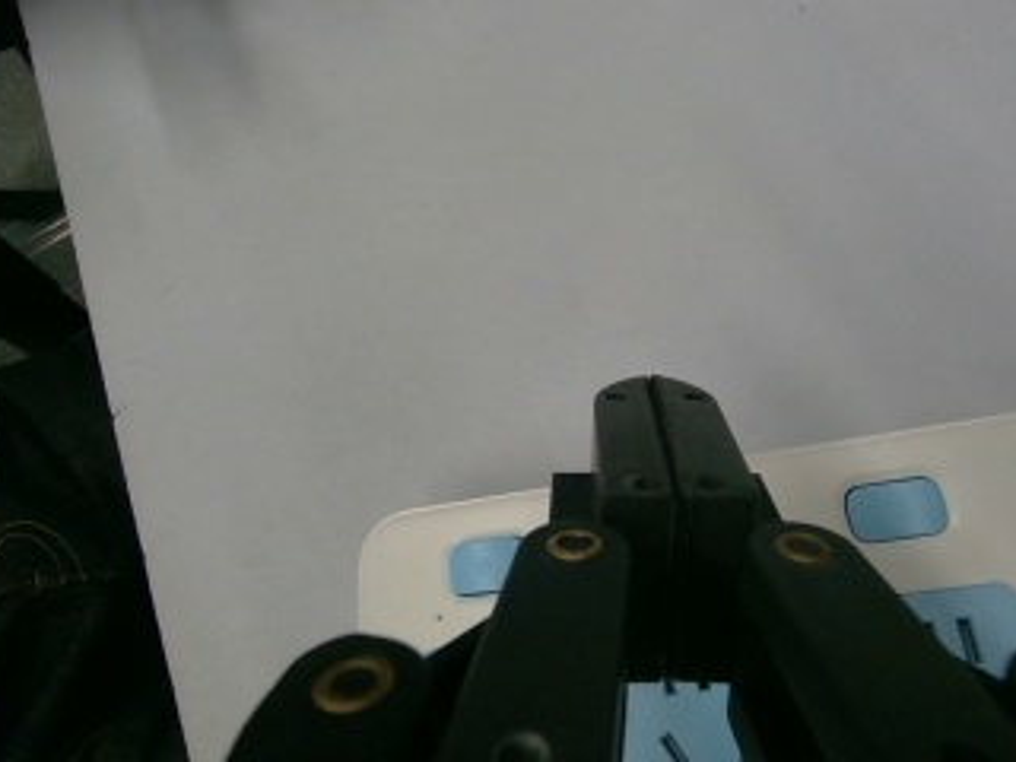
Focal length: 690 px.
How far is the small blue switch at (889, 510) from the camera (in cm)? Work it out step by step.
Physical size: about 1.8 cm
Opposite edges: (849, 516), (944, 503)
Size in pixels = sqrt((944 - 849)^2 + (516 - 503)^2) = 96 px
Depth = focal length * physical size / size in pixels = 690 * 1.8 / 96 = 12.9 cm
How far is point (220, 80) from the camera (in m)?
0.27
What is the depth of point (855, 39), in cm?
20.3
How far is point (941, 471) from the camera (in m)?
0.13
